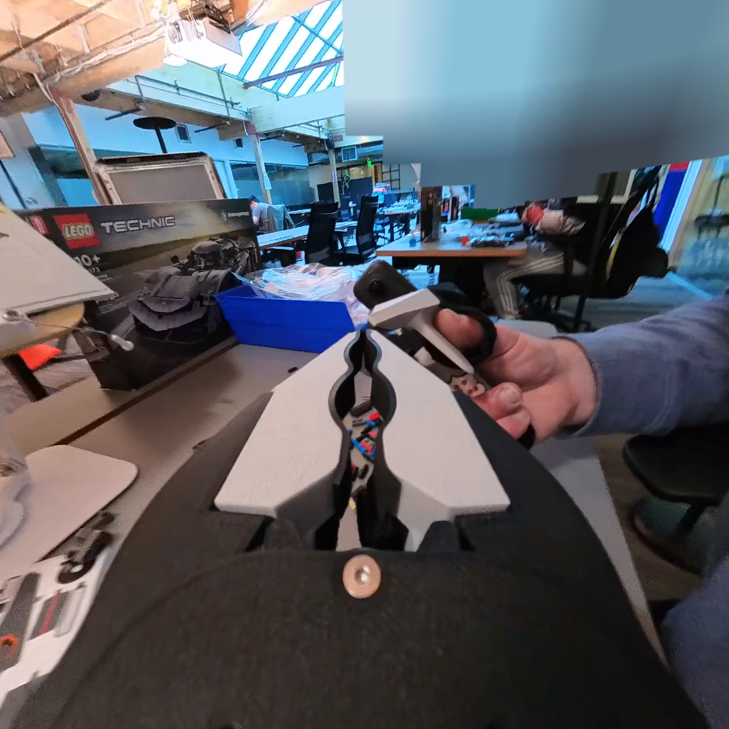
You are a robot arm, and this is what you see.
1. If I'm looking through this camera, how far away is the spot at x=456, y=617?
4.5 cm
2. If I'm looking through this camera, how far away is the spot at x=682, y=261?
314.0 cm
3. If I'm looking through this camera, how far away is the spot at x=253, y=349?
59.1 cm
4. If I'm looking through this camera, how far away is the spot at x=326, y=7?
475.2 cm
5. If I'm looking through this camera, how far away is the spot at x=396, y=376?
10.1 cm
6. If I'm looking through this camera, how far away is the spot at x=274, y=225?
487.2 cm
